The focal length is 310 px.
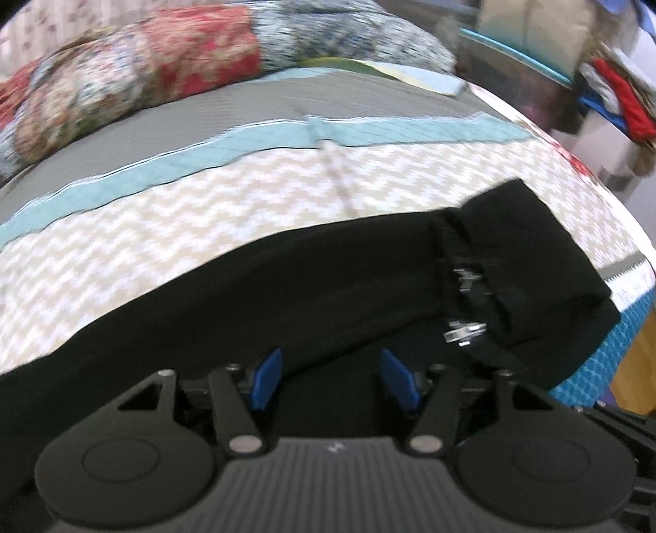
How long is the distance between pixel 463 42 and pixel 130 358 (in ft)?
3.342

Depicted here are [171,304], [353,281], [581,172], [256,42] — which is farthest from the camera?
[256,42]

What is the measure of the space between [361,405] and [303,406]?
36 millimetres

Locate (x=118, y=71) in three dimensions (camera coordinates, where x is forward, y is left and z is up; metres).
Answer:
(0.370, 0.425, 0.412)

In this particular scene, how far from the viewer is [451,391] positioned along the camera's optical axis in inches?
3.18

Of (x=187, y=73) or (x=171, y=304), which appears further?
(x=187, y=73)

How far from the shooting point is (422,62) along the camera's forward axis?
584 mm

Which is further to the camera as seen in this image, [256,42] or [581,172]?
[256,42]

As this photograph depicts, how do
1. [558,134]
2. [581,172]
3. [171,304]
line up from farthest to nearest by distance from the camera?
[558,134] → [581,172] → [171,304]

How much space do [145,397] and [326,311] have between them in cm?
14.1

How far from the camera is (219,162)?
34.6 centimetres

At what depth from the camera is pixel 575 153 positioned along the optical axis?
0.516m

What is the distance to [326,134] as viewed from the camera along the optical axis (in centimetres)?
37.8

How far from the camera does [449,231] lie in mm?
234

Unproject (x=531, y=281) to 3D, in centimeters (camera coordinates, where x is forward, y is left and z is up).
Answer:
(21.1, -15.8, 0.1)

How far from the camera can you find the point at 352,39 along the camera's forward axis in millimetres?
555

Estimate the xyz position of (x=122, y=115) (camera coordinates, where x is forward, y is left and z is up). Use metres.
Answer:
(0.444, 0.441, 0.343)

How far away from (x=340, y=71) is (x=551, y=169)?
0.473 metres

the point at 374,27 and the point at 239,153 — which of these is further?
the point at 374,27

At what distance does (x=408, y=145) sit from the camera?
0.387 meters

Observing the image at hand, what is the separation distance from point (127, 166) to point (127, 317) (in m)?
0.312

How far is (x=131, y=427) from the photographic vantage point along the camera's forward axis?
0.056 metres

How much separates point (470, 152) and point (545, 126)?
1.386 feet
